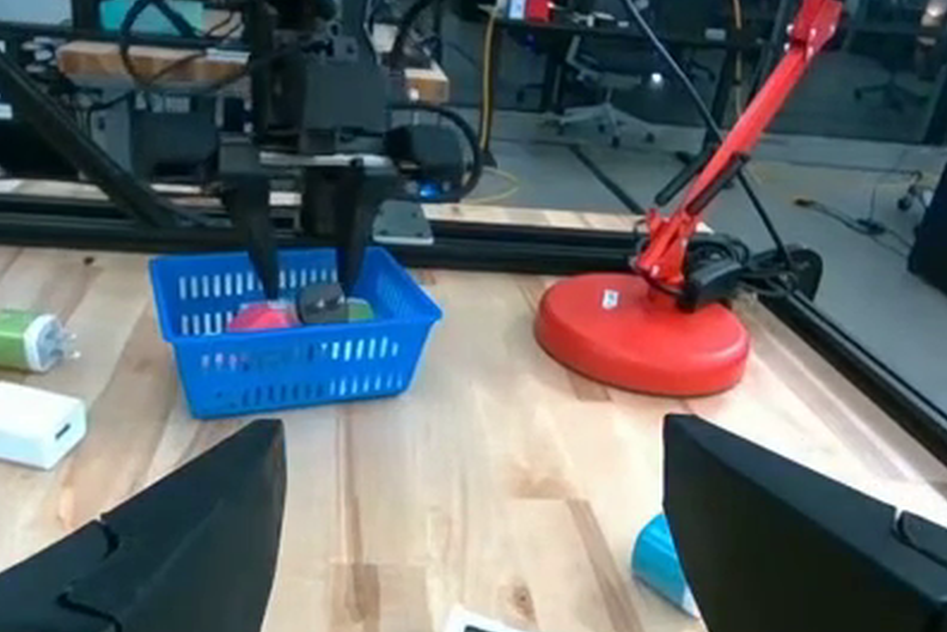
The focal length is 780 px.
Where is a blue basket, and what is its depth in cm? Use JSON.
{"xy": [269, 369], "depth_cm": 41.7}
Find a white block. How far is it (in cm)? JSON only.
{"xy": [20, 424], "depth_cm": 37.5}
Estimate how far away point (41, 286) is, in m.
0.560
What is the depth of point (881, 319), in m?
2.772
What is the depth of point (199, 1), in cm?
173.1
